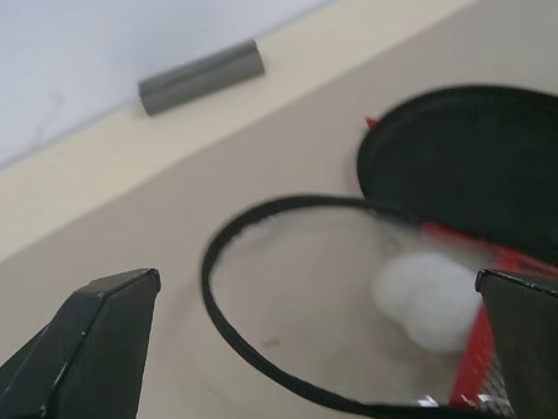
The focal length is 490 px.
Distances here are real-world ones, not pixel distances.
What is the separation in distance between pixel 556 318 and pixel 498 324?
0.067 ft

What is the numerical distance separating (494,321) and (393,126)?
0.337 metres

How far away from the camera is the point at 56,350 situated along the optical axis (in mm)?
65

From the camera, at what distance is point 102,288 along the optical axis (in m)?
0.081

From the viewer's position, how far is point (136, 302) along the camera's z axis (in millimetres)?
88

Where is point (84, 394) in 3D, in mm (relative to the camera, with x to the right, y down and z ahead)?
(-26, 25, 65)

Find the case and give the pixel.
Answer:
(504, 175)

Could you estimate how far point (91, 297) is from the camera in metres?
0.077

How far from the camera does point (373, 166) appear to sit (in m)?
0.385

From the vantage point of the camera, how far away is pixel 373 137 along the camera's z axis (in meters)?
0.412

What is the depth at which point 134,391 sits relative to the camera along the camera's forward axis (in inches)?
3.35

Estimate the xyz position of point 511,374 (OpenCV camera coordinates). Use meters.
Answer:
(0.043, 0.031, 0.089)

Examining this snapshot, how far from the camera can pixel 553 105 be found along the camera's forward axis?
1.238 ft
